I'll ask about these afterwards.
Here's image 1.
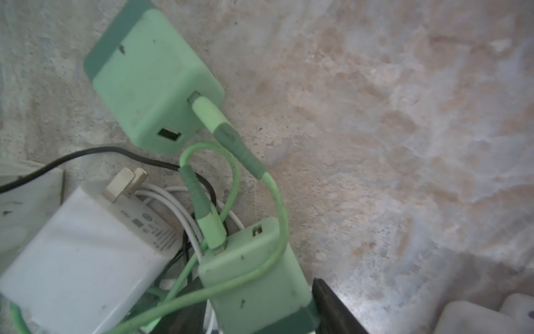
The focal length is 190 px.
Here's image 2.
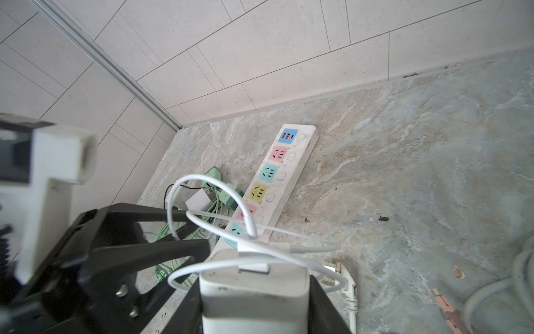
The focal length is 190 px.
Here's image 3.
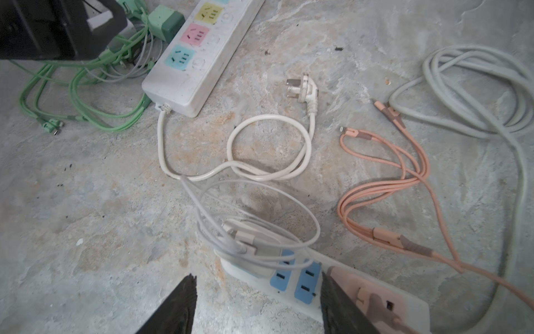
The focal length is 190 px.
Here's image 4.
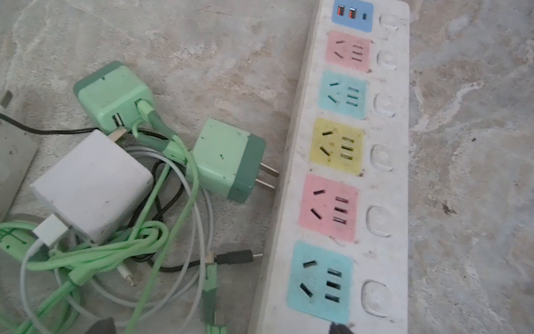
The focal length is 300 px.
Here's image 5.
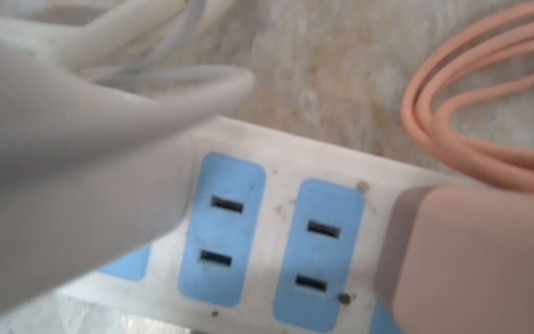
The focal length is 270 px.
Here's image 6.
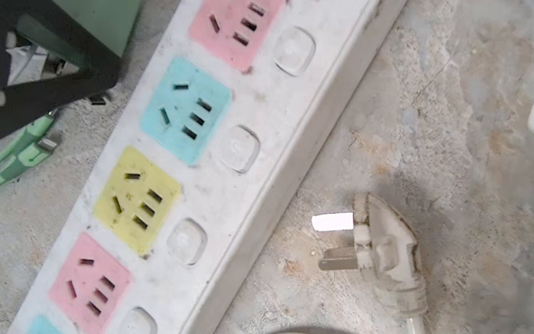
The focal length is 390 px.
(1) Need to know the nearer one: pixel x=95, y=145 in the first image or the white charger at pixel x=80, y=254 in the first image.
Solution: the white charger at pixel x=80, y=254 in the first image
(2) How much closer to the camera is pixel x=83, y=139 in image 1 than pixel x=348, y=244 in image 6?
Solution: 6.0 centimetres
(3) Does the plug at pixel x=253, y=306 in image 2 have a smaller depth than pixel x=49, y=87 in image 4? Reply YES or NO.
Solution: YES
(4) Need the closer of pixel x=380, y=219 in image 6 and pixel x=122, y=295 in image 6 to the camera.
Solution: pixel x=380, y=219 in image 6
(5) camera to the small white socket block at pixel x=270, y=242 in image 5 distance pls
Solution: about 6.8 centimetres
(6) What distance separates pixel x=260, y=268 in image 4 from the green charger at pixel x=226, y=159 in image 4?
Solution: about 6.8 centimetres
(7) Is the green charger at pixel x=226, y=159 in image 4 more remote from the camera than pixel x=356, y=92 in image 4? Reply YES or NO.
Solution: NO
